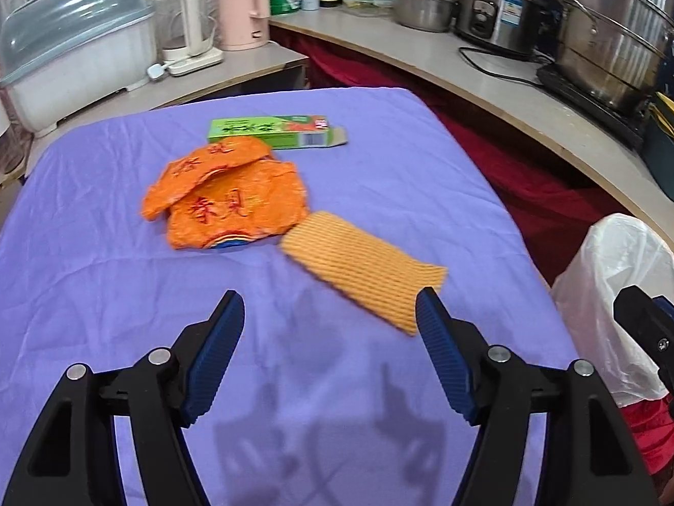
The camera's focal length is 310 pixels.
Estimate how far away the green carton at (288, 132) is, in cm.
40.0
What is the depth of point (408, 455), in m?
0.162
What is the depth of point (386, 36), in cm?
67.0
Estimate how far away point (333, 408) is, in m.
0.186
